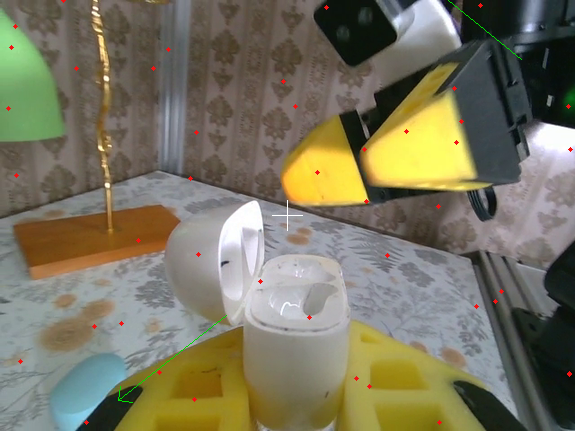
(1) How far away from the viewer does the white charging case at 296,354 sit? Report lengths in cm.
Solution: 5.8 cm.
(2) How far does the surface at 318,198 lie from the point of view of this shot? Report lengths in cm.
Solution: 19.5 cm.
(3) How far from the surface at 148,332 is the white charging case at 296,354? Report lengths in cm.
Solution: 34.8 cm.
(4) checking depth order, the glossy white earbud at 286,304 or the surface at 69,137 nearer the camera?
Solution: The glossy white earbud at 286,304.
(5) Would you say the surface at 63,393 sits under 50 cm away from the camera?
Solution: Yes.
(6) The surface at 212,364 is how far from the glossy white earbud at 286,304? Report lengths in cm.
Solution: 2.0 cm.
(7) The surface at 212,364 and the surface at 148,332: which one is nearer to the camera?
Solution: The surface at 212,364.
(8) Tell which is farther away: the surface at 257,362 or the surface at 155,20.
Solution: The surface at 155,20.
